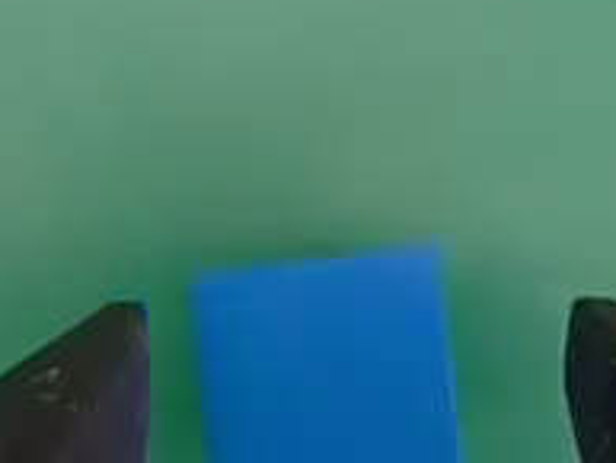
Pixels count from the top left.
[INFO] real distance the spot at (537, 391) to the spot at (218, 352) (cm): 5.0
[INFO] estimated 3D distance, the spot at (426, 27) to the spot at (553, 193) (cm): 2.9
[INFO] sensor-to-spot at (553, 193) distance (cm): 14.4
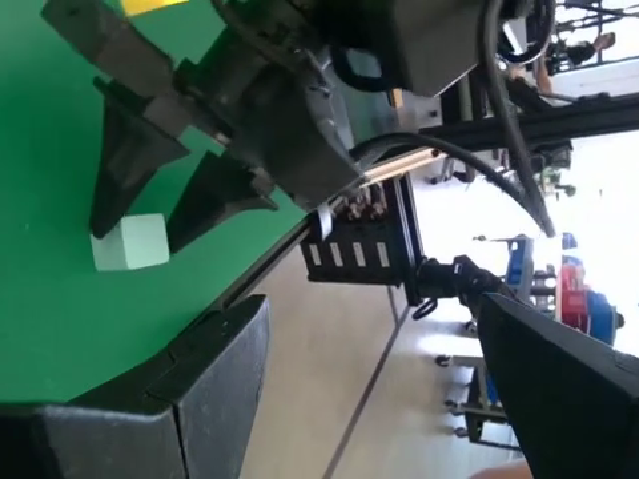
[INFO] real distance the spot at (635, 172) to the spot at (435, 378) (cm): 282.3
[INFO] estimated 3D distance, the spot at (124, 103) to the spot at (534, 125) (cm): 48.9
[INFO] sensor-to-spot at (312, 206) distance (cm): 20.5
